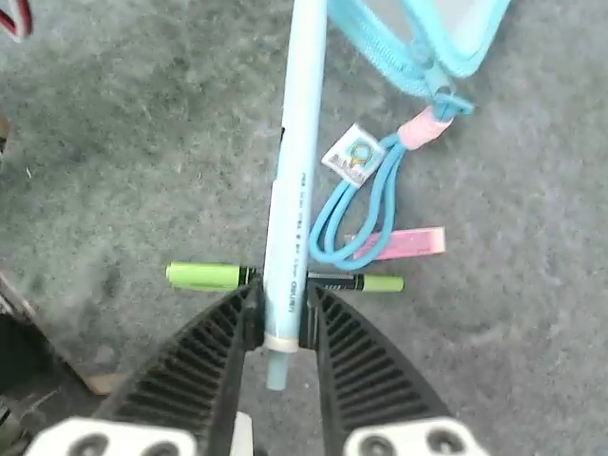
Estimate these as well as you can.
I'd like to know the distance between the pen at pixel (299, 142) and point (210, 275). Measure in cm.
13.8cm.

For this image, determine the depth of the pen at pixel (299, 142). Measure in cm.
12.8cm.

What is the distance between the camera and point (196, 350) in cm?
10.0cm.

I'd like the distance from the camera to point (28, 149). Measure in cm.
23.6cm.

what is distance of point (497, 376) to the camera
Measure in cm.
28.0cm.

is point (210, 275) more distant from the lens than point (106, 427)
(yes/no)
Yes.

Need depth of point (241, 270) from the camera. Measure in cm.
24.8cm.

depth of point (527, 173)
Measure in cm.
27.8cm.

